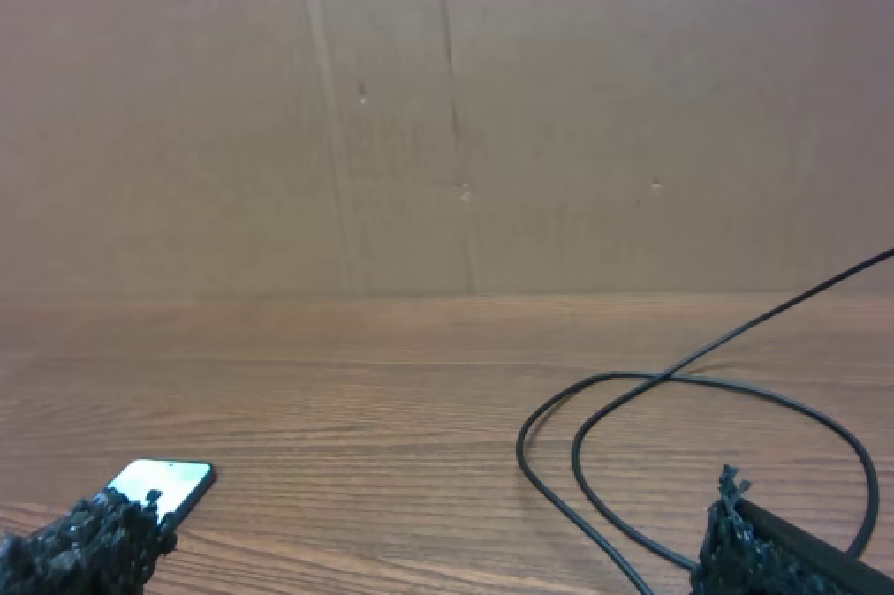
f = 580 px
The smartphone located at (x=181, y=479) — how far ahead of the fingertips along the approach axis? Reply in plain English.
The smartphone located at (x=181, y=479): 25.0 centimeters.

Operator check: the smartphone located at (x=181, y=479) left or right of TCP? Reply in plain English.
I'd say left.

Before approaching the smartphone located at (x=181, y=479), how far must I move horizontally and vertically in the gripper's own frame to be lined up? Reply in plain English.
You'd move 18.2 centimeters left and 20.5 centimeters down.

